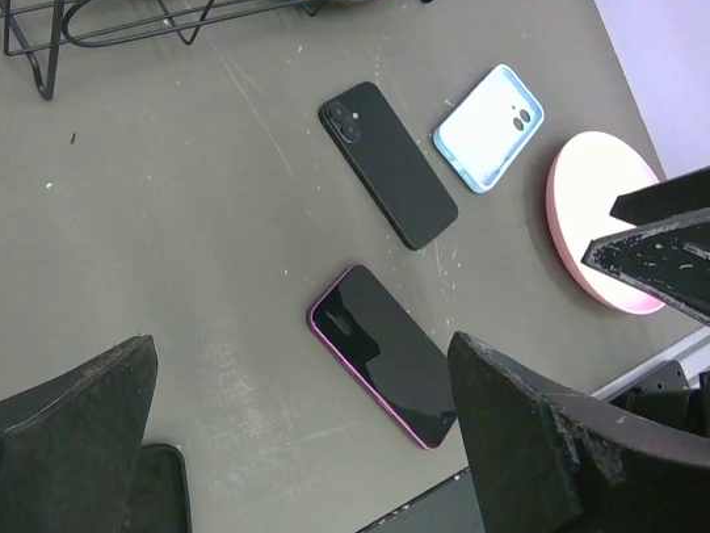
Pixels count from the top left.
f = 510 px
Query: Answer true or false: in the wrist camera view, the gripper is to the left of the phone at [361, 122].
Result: true
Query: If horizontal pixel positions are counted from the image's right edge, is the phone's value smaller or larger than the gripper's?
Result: smaller
